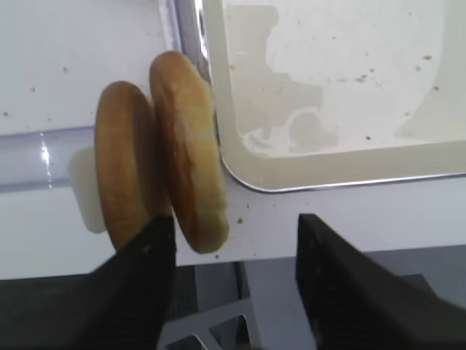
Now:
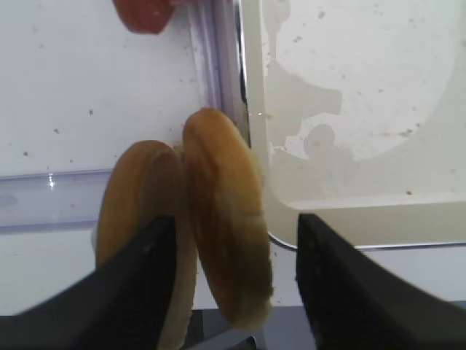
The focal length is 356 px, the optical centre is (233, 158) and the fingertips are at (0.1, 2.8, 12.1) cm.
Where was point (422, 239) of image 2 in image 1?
[383, 176]
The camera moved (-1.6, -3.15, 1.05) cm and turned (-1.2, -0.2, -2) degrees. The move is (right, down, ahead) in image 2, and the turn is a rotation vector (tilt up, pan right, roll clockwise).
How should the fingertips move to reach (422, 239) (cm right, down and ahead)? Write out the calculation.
In image 1: (383, 176)
Lens distortion: small
With the camera's turn undone = (383, 176) rotated by (1.2, 0.2, 2) degrees = (384, 174)
Parallax in y = 174 - 239 = -65 px
Pixels from centre = 174 - 158 = 16 px
Depth = (focal length · move down - pixels from centre · move ahead) / parallax = (356 · (-3.15) - 16 · 1.05) / (-65) = (-1121.4 - 16.8) / (-65) = -1138.2 / (-65) = 17.5 cm
Right of the camera = (x - centre x) · depth / focal length = (422 - 233) · 17.5 / 356 = 9.3 cm
Down from the camera = (y - centre y) · depth / focal length = (239 - 158) · 17.5 / 356 = 4.0 cm
Offset = (right, down, depth) - fingertips = (9.3, 4.0, 17.5) - (0.1, 2.8, 12.1) = (9.2, 1.2, 5.4) cm
Between the fingers? no
